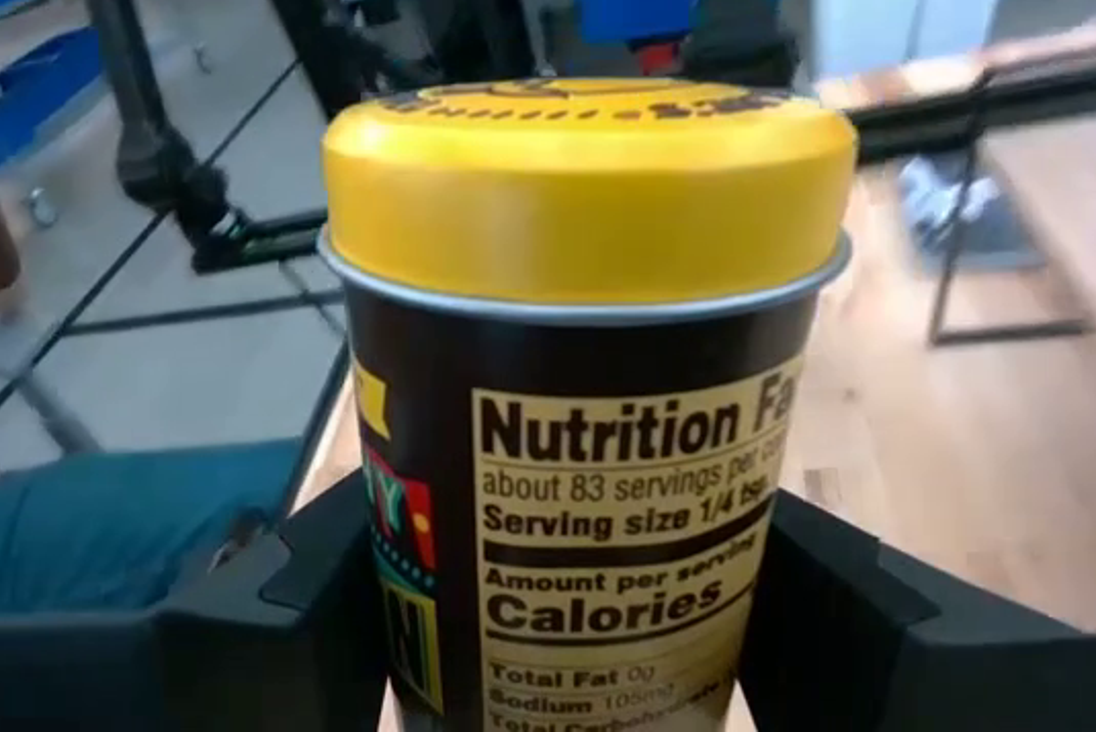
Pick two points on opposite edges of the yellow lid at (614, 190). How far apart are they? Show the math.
True size ≈ 4.2 cm
Edges: (328, 190), (849, 190)
Size in pixels = 849 − 328 = 521 px
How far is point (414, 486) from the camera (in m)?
0.064
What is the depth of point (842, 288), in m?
0.510
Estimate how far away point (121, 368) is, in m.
2.158
